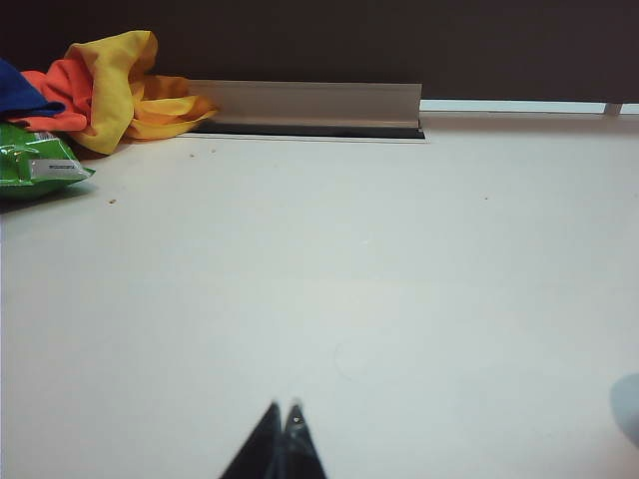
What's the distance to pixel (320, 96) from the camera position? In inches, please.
Around 28.2in
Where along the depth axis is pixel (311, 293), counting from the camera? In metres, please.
Around 0.350m
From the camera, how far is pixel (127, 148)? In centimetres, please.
Around 62.0cm
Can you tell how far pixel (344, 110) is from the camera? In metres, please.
Around 0.722m
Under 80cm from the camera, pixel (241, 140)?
Yes
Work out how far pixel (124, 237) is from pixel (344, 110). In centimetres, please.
Around 42.3cm
